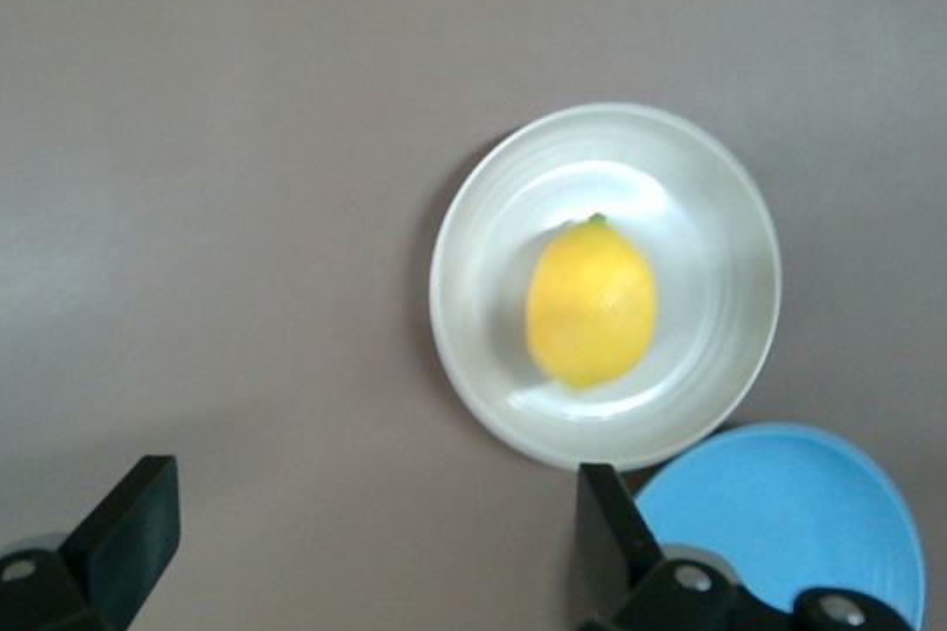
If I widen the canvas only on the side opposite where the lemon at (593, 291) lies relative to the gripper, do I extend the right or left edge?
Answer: Left
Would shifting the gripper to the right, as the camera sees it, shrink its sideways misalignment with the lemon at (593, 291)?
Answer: Yes
